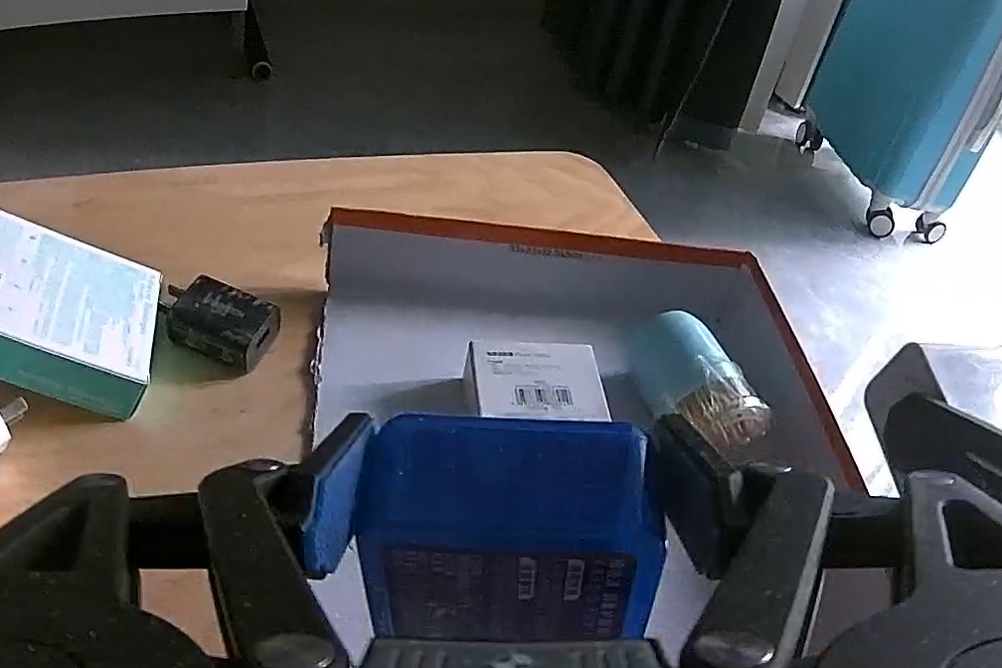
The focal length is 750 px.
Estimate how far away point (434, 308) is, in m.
0.362
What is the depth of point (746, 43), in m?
1.207
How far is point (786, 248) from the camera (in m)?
1.193
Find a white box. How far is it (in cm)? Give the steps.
Pixel: (512, 380)
Edges: (464, 378), (601, 382)
Span in pixels = √((601 − 464)² + (382 − 378)²) = 137 px
Real span ≈ 5.8 cm
Depth = focal length × real span ÷ span in pixels = 750 × 5.8 ÷ 137 = 31.8 cm
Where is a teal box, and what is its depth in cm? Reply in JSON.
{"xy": [32, 307], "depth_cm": 24.6}
